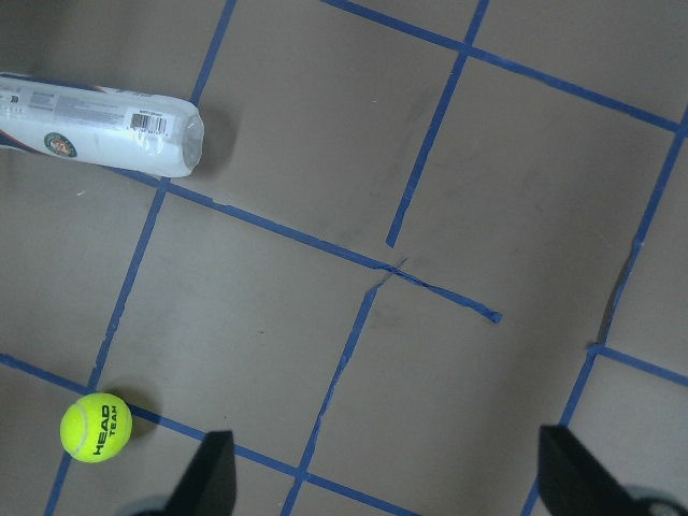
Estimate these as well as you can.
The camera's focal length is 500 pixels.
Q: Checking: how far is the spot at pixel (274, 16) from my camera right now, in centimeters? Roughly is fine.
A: 51 centimeters
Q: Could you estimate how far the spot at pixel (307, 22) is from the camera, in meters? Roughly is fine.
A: 0.51 meters
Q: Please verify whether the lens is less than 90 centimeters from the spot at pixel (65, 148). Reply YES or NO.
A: YES
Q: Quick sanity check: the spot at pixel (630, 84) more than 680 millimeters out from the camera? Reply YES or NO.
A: NO
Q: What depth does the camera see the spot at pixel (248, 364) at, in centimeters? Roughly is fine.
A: 53 centimeters
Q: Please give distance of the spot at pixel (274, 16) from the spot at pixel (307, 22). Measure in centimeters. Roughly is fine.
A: 3 centimeters
